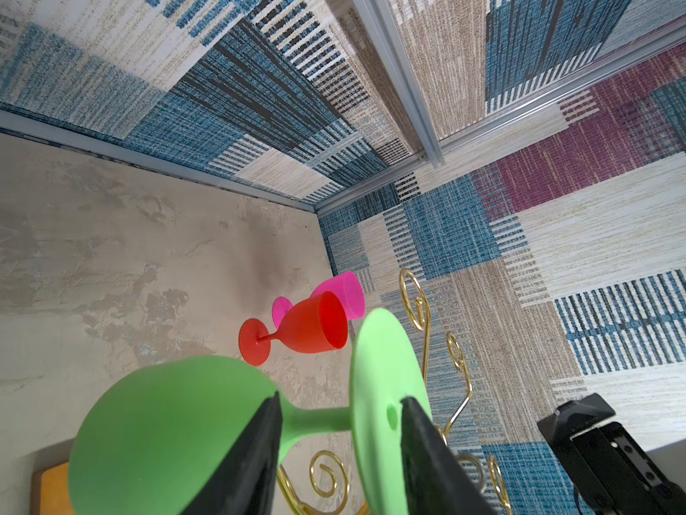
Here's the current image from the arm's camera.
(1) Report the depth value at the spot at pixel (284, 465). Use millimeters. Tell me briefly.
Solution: Roughly 490mm.
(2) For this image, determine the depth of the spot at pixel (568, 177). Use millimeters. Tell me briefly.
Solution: 654mm.
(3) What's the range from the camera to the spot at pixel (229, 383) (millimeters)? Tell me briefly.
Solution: About 142mm from the camera.
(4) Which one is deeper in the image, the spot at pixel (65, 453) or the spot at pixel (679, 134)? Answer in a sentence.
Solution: The spot at pixel (679, 134) lies farther out.
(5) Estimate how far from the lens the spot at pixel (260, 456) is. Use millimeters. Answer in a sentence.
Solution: It's about 74mm away.
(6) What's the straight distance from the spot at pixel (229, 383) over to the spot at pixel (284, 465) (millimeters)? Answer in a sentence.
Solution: It's about 441mm.
